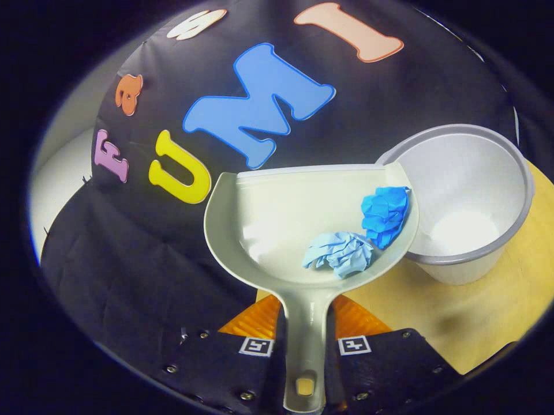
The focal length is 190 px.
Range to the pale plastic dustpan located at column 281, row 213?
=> 19.1 cm
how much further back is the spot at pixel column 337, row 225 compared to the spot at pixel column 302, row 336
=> 7.9 cm
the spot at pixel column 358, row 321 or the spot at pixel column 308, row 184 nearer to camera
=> the spot at pixel column 358, row 321
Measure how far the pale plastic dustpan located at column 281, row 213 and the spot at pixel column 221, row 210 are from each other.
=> 6.4 cm
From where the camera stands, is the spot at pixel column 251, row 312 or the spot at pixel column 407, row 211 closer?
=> the spot at pixel column 251, row 312
